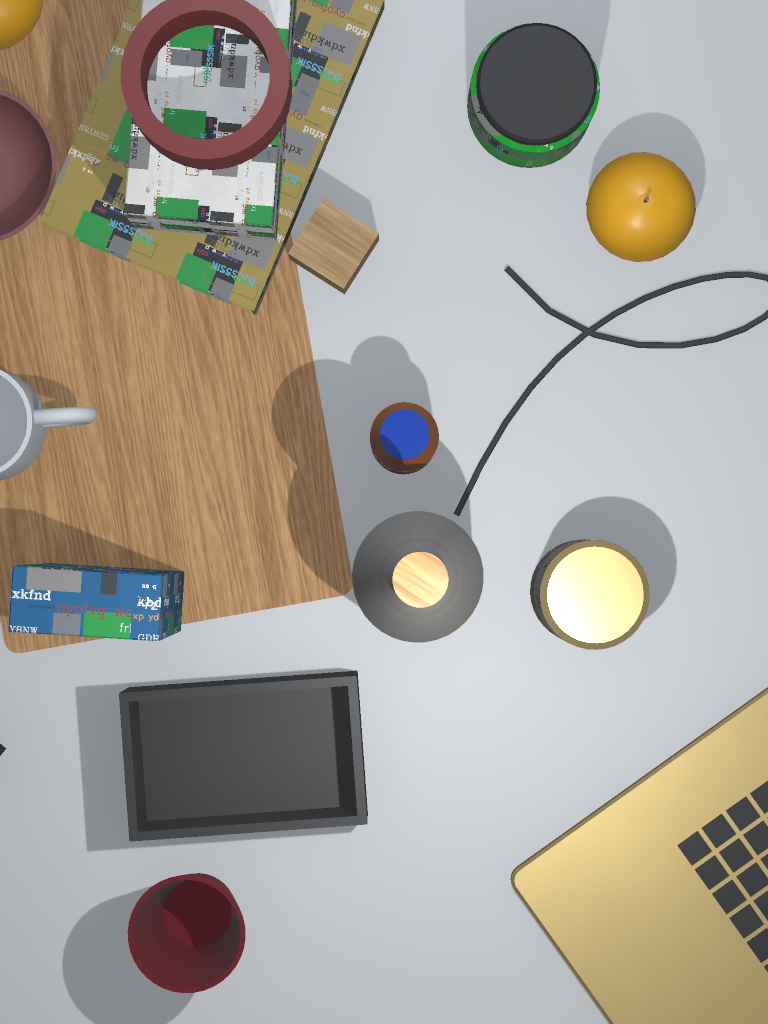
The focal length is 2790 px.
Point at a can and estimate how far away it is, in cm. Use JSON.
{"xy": [590, 593], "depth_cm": 167.2}
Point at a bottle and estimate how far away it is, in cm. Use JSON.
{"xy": [404, 438], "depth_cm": 167.3}
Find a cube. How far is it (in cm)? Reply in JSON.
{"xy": [333, 246], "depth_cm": 175.4}
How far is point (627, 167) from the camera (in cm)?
174.1
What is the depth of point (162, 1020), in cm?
179.2
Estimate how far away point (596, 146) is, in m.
1.797
